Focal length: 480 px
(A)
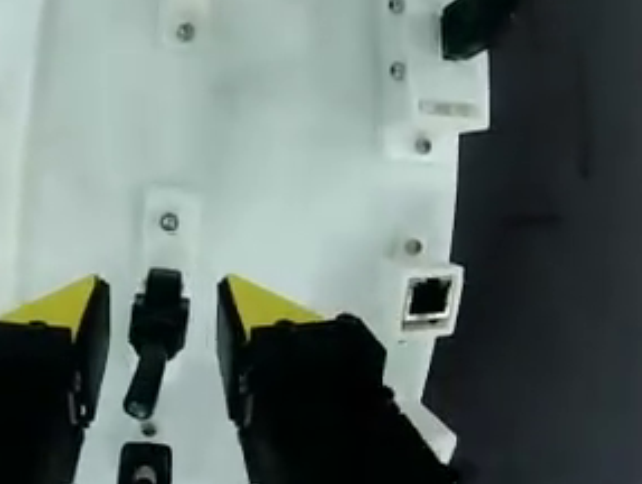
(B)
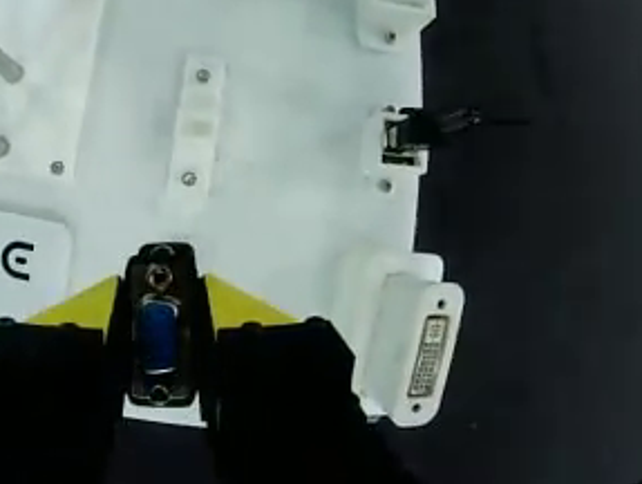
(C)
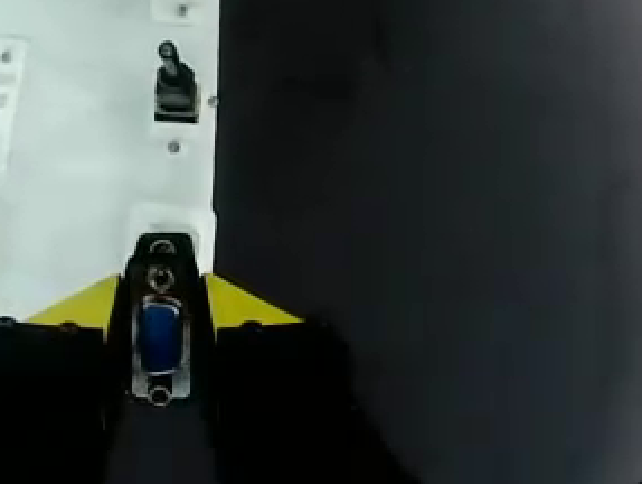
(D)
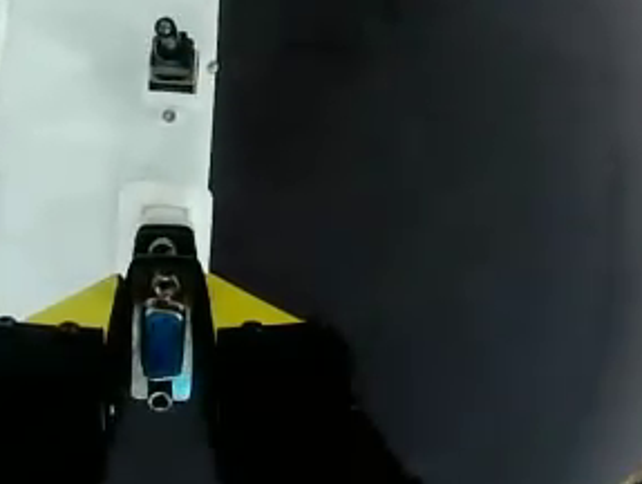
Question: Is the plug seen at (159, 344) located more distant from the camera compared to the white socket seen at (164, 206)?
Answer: No

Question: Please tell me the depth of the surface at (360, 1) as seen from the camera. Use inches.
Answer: 7.7 inches

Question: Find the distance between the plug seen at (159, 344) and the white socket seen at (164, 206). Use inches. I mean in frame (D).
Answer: 2.2 inches

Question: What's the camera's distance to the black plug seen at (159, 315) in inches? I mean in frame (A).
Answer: 3.8 inches

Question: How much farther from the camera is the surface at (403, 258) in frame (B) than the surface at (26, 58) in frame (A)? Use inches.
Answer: 2.4 inches

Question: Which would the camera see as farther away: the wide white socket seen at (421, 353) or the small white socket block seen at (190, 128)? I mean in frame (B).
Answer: The small white socket block

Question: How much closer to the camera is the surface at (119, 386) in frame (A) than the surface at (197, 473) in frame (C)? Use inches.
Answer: 2.3 inches

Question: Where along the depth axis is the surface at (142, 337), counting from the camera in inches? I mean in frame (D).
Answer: 4.0 inches

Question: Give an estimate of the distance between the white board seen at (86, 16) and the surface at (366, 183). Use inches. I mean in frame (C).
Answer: 5.8 inches

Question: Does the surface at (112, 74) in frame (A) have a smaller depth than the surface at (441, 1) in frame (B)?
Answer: Yes

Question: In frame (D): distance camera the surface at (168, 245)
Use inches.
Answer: 4.6 inches

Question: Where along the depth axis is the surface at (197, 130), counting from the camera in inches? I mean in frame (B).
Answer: 6.7 inches

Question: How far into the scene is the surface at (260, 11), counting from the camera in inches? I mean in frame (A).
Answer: 5.1 inches

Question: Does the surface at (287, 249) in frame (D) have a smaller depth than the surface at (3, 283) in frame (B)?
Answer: No

